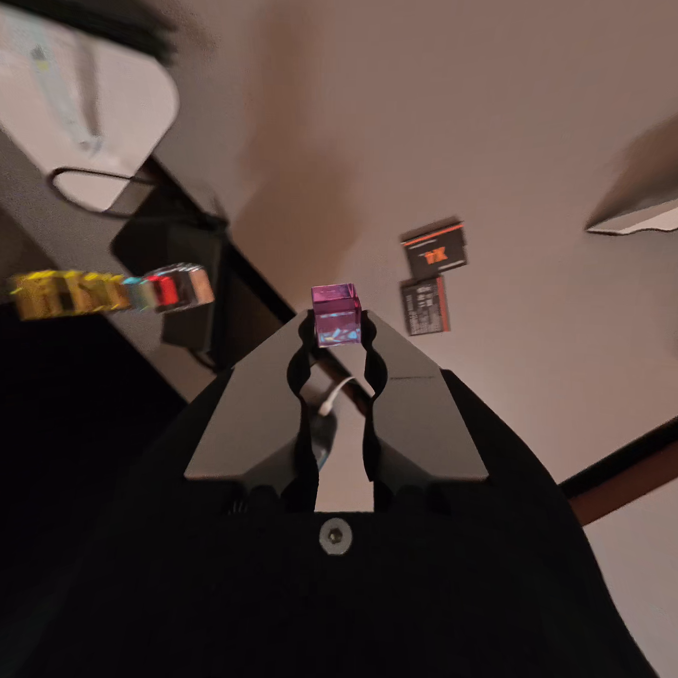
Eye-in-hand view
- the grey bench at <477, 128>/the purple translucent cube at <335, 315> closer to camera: The purple translucent cube
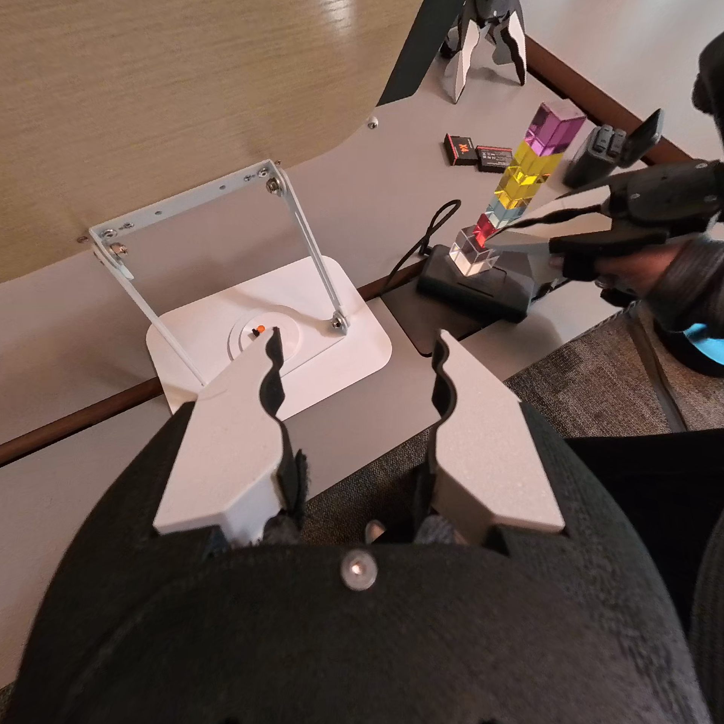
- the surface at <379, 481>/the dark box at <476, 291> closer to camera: The dark box at <476, 291>
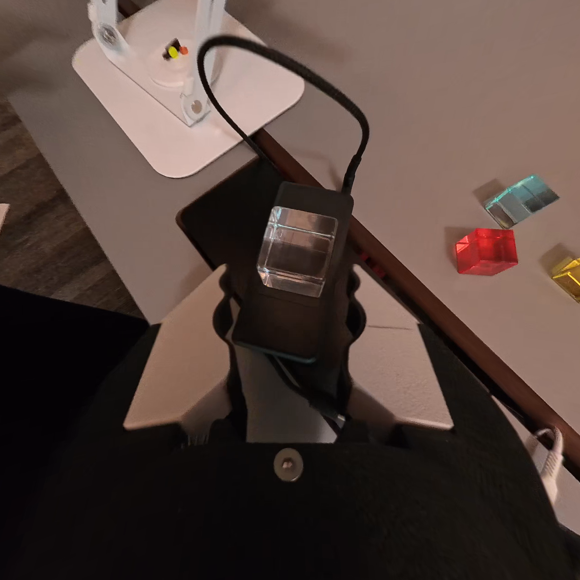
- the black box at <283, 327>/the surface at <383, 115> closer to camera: The black box at <283, 327>
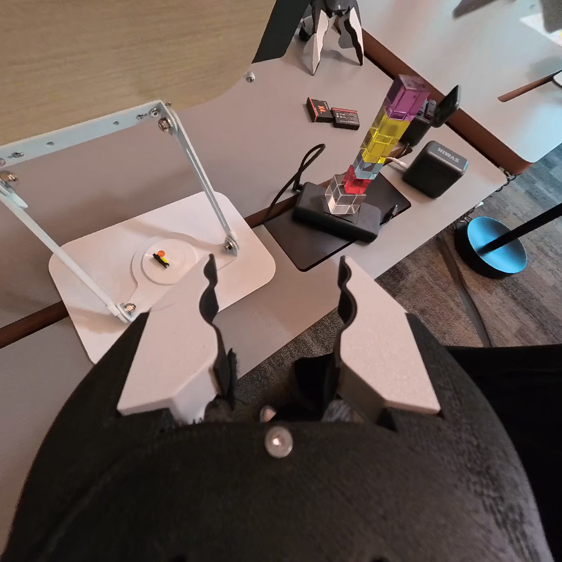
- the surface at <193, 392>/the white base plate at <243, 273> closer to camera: The surface at <193, 392>
